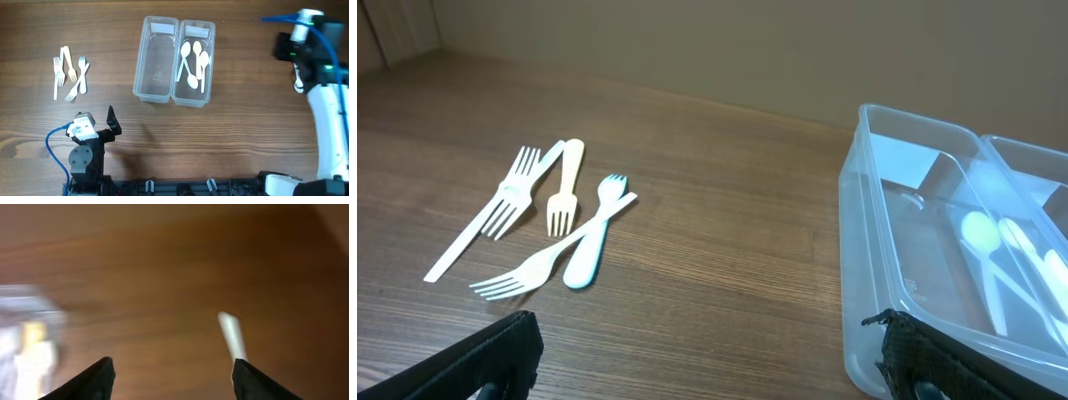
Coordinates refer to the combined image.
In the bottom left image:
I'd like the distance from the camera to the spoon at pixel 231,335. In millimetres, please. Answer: 351 millimetres
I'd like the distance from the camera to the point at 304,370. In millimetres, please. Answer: 327 millimetres
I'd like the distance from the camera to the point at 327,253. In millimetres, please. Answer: 427 millimetres
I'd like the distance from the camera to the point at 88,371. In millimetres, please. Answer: 74 millimetres
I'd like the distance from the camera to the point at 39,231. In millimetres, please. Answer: 406 millimetres
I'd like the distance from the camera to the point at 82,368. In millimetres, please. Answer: 326 millimetres
